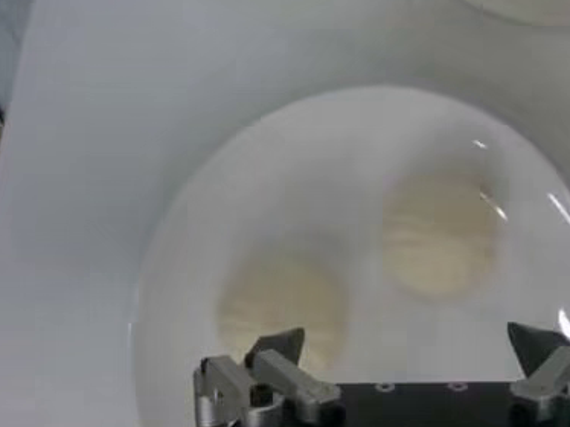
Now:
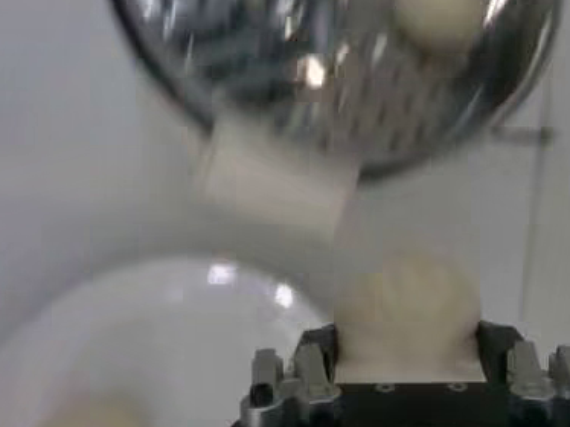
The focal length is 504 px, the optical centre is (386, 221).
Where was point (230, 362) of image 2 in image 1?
[444, 236]
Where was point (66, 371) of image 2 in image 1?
[254, 224]
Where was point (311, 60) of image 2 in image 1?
out of view
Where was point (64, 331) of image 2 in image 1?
[255, 172]
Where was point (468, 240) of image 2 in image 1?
out of view
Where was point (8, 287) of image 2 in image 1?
[188, 114]
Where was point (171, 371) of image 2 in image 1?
[374, 240]
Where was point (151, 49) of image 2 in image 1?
out of view
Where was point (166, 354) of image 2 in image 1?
[369, 218]
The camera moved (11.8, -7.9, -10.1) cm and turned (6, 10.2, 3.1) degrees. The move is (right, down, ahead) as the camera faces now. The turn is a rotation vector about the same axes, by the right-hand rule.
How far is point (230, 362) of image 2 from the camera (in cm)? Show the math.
Match in image 1: (444, 236)
Lens distortion: small
Corrected for the turn = (444, 236) rotated by (-6, -10.2, -3.1) degrees = (356, 288)
Parallax in x = 356 - 230 = 126 px
Pixels from centre = 356 - 386 = -30 px
Depth = (focal length * move right - pixels from centre * move ahead) / parallax = (504 * 11.8 - (-30) * (-10.1)) / 126 = (5947.2 - 303) / 126 = 5644.2 / 126 = 44.8 cm
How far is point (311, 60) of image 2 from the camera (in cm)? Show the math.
Match in image 1: out of view, so can't triangulate
Depth ~ 35.0 cm
